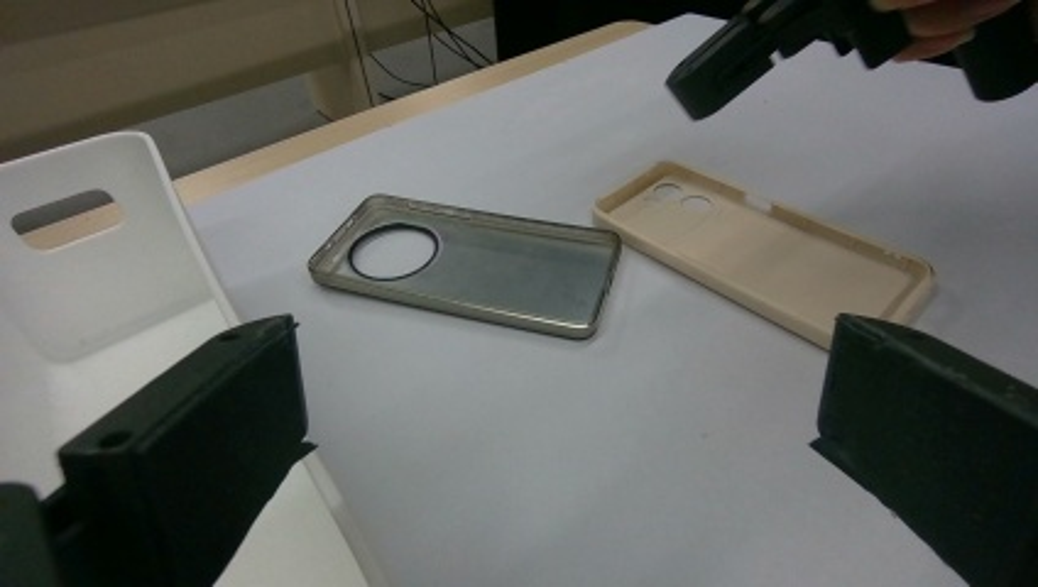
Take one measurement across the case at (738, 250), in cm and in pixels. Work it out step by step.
Actual size ≈ 16.7 cm
Endpoints: (606, 198), (909, 317)
Size in pixels = sqrt((909 - 606)^2 + (317 - 198)^2) = 326 px
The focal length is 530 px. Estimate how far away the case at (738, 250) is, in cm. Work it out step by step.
Distance from the camera = focal length * actual size / size in pixels = 530 * 16.7 / 326 = 27.2 cm
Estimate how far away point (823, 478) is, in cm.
19.4
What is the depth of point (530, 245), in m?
0.308
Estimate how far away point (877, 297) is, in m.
0.256
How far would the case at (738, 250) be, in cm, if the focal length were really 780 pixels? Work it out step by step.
Distance from the camera = focal length * actual size / size in pixels = 780 * 16.7 / 326 = 40.0 cm
